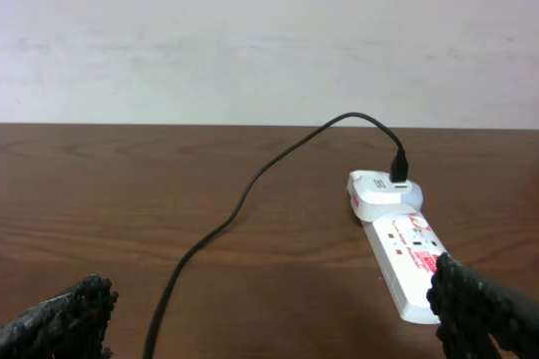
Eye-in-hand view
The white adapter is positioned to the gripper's right.
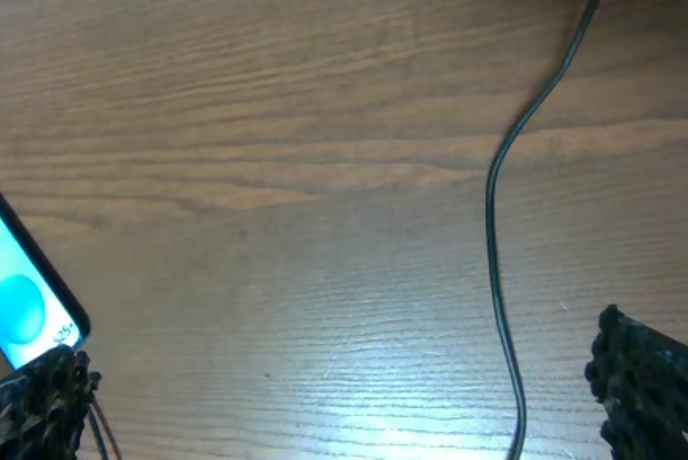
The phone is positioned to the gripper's left.
